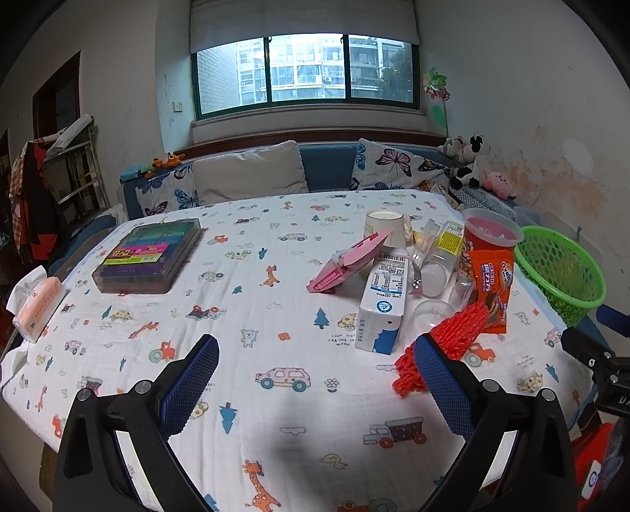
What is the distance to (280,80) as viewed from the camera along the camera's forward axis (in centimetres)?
160.3

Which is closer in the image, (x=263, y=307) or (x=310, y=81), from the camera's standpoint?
(x=263, y=307)

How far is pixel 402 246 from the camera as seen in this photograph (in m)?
0.309

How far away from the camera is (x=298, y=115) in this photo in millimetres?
1676

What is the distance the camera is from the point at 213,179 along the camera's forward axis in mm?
1126

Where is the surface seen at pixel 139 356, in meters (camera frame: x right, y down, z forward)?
(-0.218, 0.110, 0.232)

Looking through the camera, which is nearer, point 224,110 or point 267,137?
point 267,137

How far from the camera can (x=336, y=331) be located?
10.59 inches

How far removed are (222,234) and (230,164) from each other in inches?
31.84

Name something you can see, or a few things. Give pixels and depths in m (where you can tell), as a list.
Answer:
- paper cup (386, 225)
- pink carton (347, 262): 0.227 m
- tissue pack (37, 303)
- white-blue milk carton (384, 305): 0.210 m
- patterned tablecloth (276, 315): 0.294 m

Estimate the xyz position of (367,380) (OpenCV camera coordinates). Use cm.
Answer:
(5.3, 10.9, 21.5)

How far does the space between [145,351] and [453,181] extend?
5.123ft

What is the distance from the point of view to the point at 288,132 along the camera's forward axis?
1423 mm

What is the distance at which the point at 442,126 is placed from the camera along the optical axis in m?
1.382

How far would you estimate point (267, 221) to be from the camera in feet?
1.697

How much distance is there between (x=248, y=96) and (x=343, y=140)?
1019 mm

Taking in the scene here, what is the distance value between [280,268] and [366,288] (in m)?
0.176

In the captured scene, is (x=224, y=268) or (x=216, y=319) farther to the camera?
(x=224, y=268)
